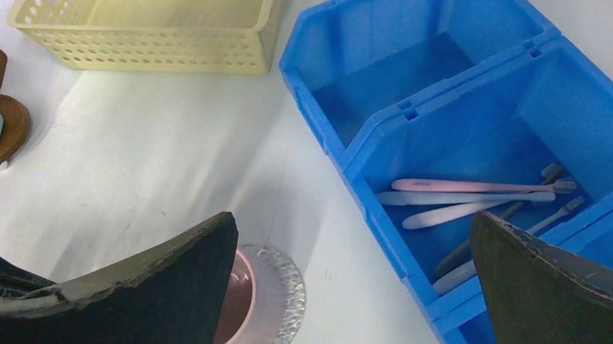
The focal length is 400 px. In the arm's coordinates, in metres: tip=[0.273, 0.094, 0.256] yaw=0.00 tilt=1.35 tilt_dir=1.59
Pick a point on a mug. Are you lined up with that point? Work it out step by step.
Mug: at (256, 300)
Spot straight below the gripper: (370, 308)
Gap right in the picture ≈ -0.082 m
Gap up in the picture ≈ -0.006 m (as if seen from straight overhead; perspective puts the point's pixel above the landing spot)
Picture right, in the arm's axes = (cos(yaw), sin(yaw)) = (cos(0.00), sin(0.00)) = (1.000, 0.000)
Picture up, in the arm's axes = (-sin(yaw), cos(yaw)) = (0.000, 1.000)
Move = gap right × picture right + gap up × picture up = -0.082 × (1.000, 0.000) + (-0.006) × (0.000, 1.000) = (-0.082, -0.006) m
Target = tip + move = (0.273, 0.094) + (-0.082, -0.006) = (0.191, 0.088) m
Length of the move = √((-0.082)² + (-0.006)²) = 0.082 m
Lined up (within 0.02 m)? 0.082 ≥ 0.02, so no
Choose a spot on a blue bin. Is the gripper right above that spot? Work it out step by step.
Blue bin: at (440, 20)
Spot straight below the gripper: (370, 308)
Gap right in the picture ≈ 0.094 m
Gap up in the picture ≈ 0.337 m
Picture right, in the arm's axes = (cos(yaw), sin(yaw)) = (cos(0.00), sin(0.00)) = (1.000, 0.000)
Picture up, in the arm's axes = (-sin(yaw), cos(yaw)) = (0.000, 1.000)
Move = gap right × picture right + gap up × picture up = 0.094 × (1.000, 0.000) + 0.337 × (0.000, 1.000) = (0.094, 0.337) m
Target = tip + move = (0.273, 0.094) + (0.094, 0.337) = (0.367, 0.431) m
Length of the move = √(0.094² + 0.337²) = 0.350 m
Lined up (within 0.02 m)? 0.350 ≥ 0.02, so no
